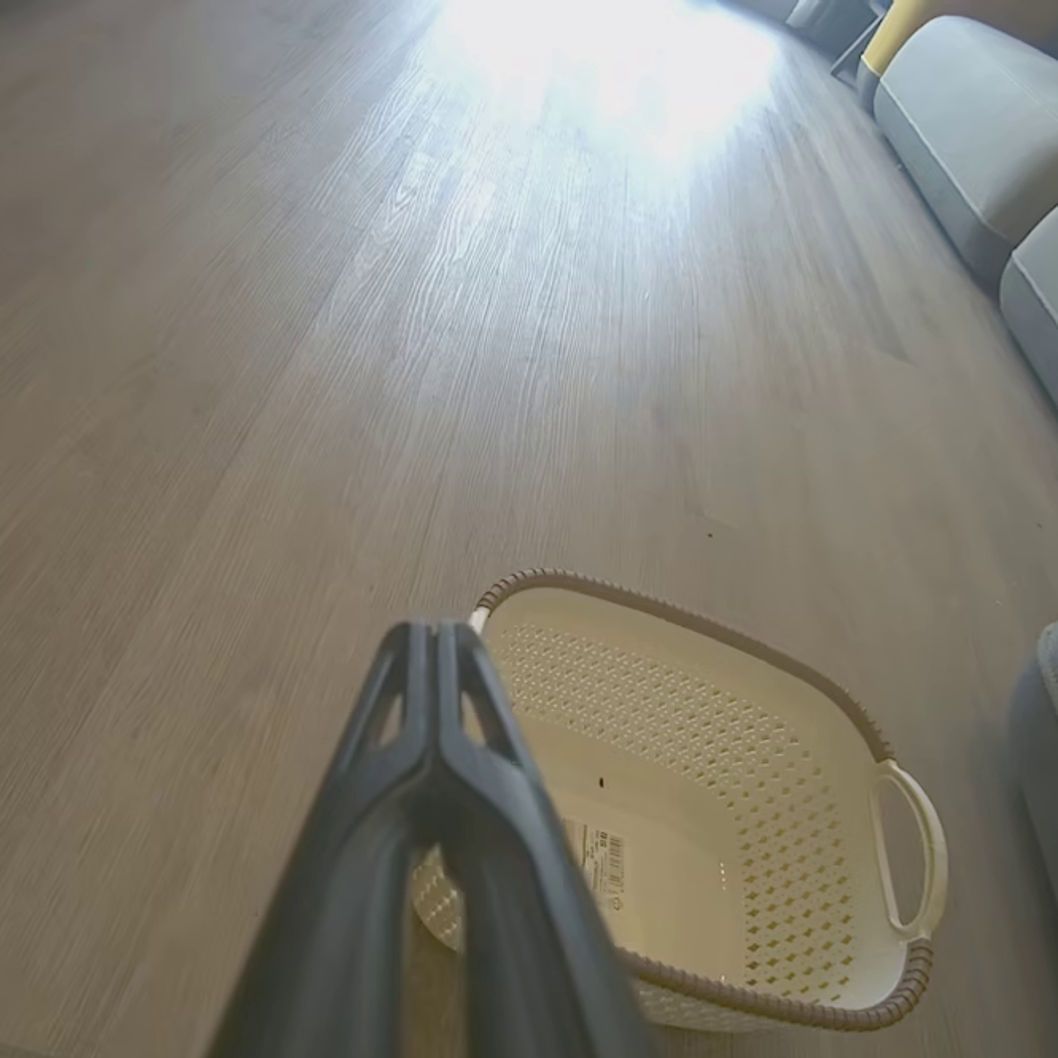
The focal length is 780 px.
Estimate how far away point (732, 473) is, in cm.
93.3
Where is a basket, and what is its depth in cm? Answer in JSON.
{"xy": [719, 769], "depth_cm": 59.1}
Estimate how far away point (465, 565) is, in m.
0.71
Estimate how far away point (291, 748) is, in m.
0.55
